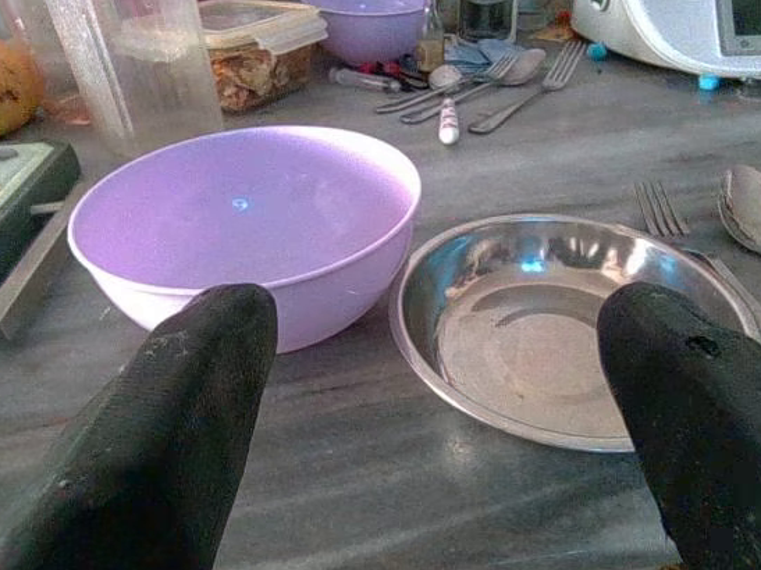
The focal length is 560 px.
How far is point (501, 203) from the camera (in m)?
0.342
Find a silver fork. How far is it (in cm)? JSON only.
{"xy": [558, 75], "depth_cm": 53.6}
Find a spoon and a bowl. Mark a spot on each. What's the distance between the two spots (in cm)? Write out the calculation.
Spoon: pixel (758, 217), depth ≈ 30.2 cm
Bowl: pixel (295, 210), depth ≈ 28.1 cm
Gap in the image plane ≈ 24.9 cm
Depth gap = 30.2 - 28.1 = 2.1 cm
Straight-line distance = sqrt(gap in the image plane^2 + depth gap^2) = sqrt(24.9^2 + 2.1^2) = 25.0 cm
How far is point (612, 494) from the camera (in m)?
0.186
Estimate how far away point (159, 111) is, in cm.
36.8
